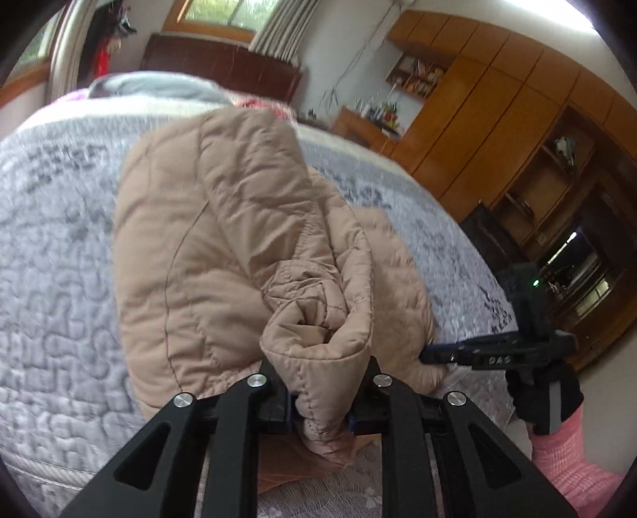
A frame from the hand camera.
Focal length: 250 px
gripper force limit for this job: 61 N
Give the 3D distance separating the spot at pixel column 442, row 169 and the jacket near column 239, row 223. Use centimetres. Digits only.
201.2
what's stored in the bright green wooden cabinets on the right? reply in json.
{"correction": "the wooden cabinets on the right are brown, not bright green", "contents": "can't tell what's behind the closed doors"}
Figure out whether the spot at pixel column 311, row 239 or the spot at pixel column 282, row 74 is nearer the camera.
spot at pixel column 311, row 239
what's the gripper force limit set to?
61 N
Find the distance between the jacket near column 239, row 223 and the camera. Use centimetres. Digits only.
12.6
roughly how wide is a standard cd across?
about 12 cm
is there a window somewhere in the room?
yes, there's a window up near the top of the photo.
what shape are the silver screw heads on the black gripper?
they're round.
